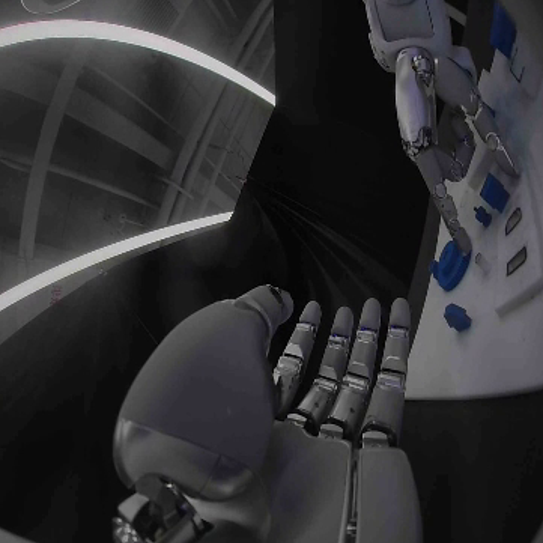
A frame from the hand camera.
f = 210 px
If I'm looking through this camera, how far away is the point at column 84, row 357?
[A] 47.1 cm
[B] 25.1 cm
A
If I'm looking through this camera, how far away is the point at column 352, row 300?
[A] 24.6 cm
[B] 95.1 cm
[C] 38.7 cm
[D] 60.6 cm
B
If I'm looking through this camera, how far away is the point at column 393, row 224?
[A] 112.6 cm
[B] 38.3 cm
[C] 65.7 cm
A
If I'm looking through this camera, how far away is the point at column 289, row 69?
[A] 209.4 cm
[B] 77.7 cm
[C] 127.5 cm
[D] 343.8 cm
C
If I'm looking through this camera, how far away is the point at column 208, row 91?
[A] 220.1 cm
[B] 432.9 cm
A
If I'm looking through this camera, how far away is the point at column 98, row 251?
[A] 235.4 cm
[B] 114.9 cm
B
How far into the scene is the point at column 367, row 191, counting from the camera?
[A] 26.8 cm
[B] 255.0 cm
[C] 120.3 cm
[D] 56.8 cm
C
